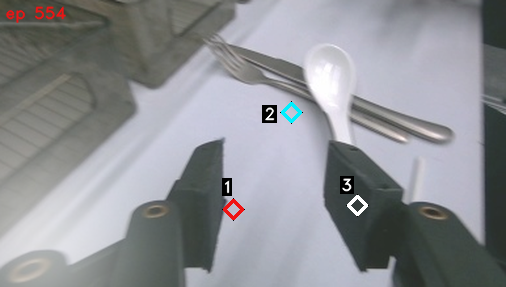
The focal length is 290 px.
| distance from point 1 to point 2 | 10 cm |
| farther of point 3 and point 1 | point 1 |
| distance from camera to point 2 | 24 cm |
